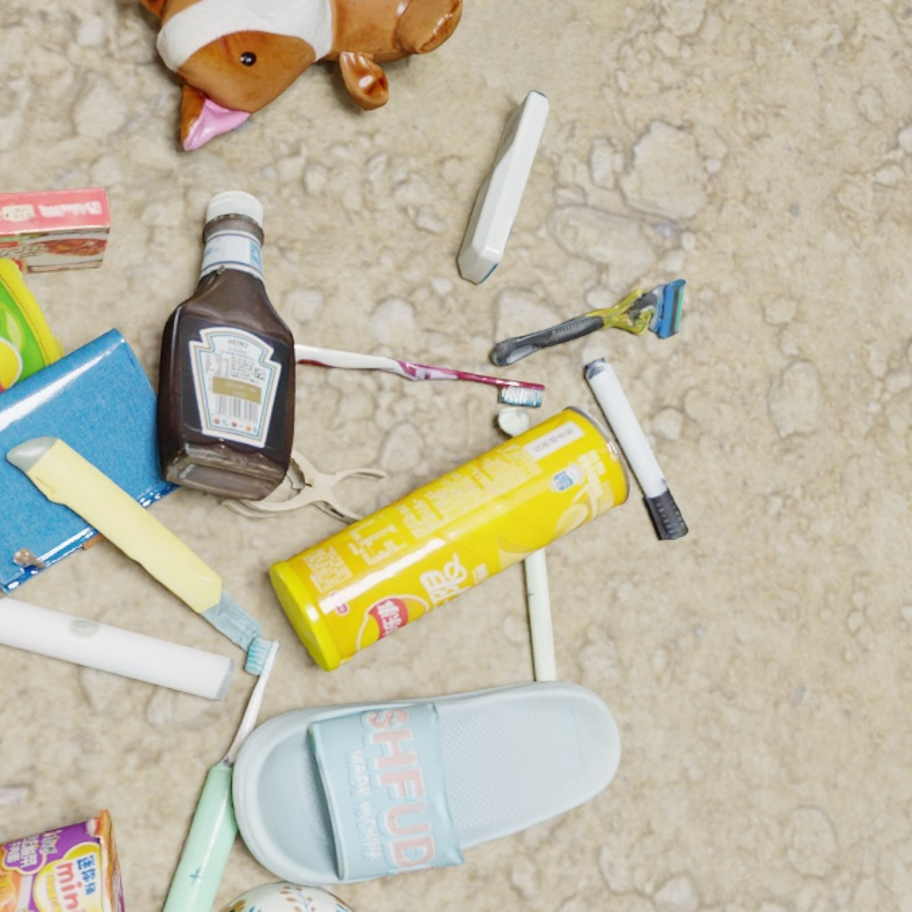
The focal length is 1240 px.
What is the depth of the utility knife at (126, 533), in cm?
70.6
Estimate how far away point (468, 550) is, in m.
0.703
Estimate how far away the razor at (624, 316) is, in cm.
82.9
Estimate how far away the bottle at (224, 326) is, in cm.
73.2
